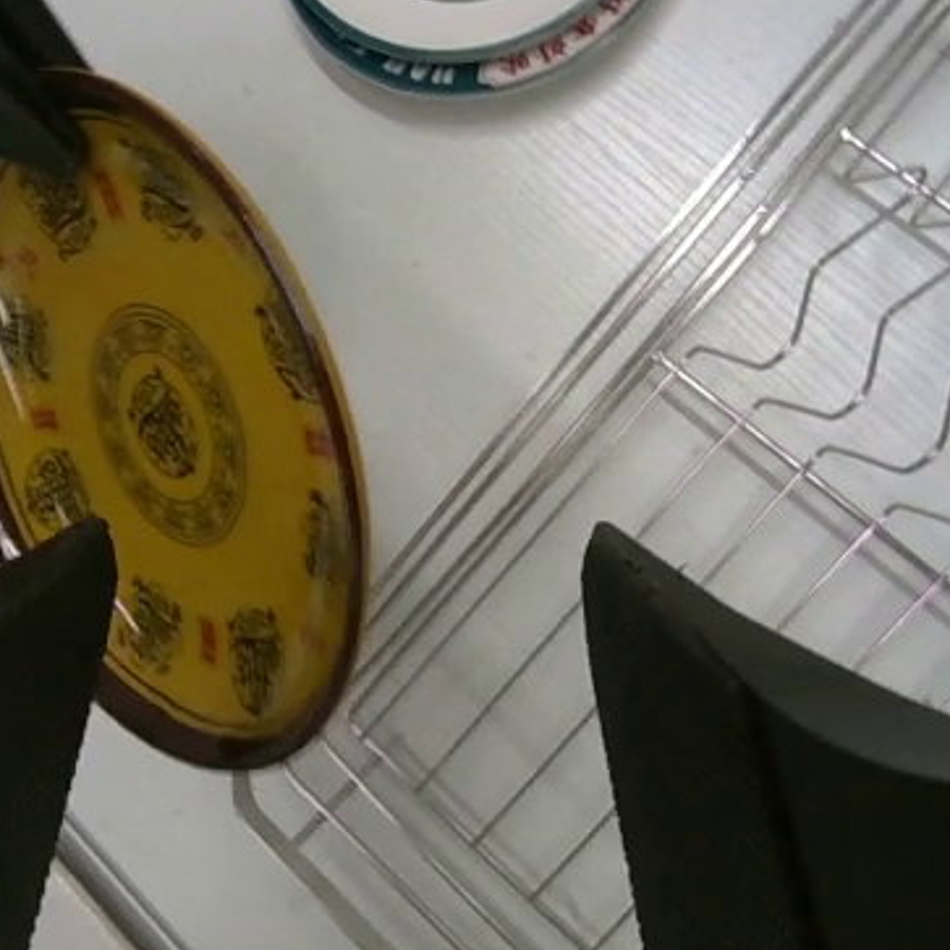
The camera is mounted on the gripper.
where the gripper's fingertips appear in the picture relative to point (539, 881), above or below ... above
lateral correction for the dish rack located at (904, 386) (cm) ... 20.4 to the right
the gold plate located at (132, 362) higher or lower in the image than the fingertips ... higher
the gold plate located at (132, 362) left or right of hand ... left
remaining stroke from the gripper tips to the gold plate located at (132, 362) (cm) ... 7.2
